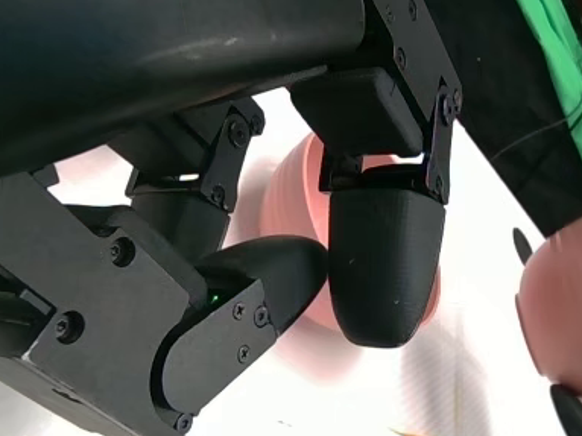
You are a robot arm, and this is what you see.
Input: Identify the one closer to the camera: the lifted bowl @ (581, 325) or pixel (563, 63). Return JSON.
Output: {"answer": "lifted bowl @ (581, 325)"}
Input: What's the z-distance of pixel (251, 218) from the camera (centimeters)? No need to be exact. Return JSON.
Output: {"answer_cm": 33}
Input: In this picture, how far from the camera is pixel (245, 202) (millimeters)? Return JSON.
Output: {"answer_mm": 329}
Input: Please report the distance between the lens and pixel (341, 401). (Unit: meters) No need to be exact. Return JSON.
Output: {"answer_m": 0.32}
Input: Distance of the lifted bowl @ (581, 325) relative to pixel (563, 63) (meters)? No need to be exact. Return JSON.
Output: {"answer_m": 0.66}
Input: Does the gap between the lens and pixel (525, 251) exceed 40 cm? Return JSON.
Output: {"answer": true}
